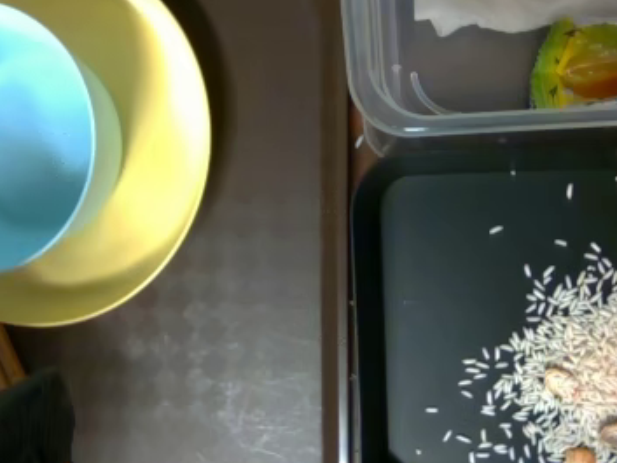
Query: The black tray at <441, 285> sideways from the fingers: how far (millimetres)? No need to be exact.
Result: 45 mm right
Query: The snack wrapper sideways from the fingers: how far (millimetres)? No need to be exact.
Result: 112 mm right
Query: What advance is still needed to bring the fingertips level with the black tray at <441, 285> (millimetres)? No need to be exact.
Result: 163 mm
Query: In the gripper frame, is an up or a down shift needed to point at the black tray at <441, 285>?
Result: down
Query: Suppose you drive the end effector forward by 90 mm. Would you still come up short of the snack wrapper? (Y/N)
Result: Y
